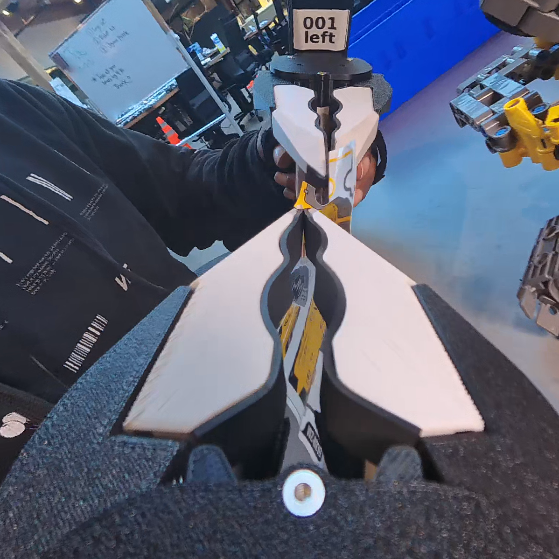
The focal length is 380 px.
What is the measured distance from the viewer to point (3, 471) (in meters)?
0.220

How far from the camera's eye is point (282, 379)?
83 millimetres

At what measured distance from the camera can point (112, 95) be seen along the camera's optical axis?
9.631 ft

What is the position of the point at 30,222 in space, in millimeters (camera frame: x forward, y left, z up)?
(293, 182, 45)

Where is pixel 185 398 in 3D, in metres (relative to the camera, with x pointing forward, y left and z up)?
(0.072, 0.016, -0.021)

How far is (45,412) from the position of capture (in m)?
0.234

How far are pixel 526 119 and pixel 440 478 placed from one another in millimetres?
133

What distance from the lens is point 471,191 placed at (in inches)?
10.97

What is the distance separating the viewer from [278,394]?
0.075 m

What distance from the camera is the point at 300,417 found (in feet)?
0.483

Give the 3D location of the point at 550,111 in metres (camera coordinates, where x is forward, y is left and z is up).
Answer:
(0.119, -0.095, 0.059)

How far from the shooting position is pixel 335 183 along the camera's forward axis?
0.547 ft

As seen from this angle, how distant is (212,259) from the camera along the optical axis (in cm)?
54.8

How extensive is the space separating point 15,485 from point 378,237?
285 millimetres
